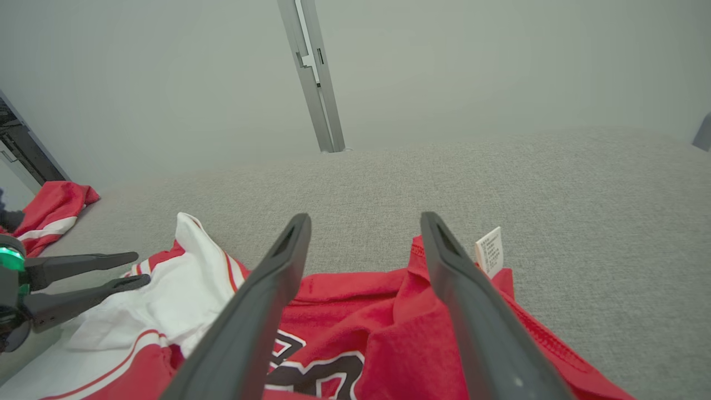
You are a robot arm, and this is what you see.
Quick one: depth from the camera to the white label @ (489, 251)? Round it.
About 0.17 metres.
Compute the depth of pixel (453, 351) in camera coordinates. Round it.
About 0.13 metres.
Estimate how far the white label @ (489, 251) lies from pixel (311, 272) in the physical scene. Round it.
About 0.14 metres.
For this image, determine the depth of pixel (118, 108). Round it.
About 0.79 metres.
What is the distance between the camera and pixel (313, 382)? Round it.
About 0.16 metres.
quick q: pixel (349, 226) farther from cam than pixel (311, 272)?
Yep.
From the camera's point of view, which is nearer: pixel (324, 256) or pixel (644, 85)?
Pixel (324, 256).
